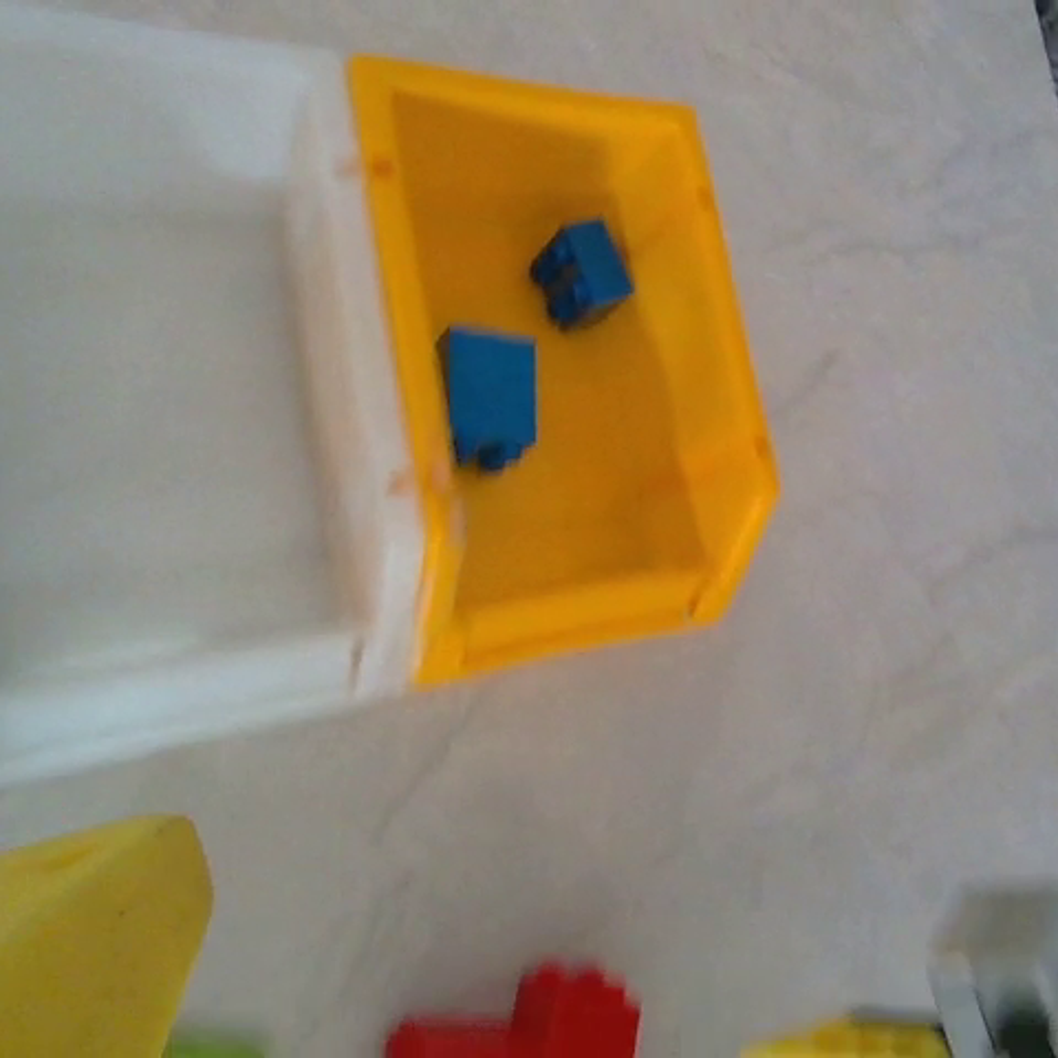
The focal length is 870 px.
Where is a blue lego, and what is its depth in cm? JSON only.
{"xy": [583, 274], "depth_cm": 32.0}
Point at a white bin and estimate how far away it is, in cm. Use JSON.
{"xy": [181, 541], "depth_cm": 27.0}
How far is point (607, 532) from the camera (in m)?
0.340
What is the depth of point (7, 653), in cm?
24.3
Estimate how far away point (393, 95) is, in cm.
24.7
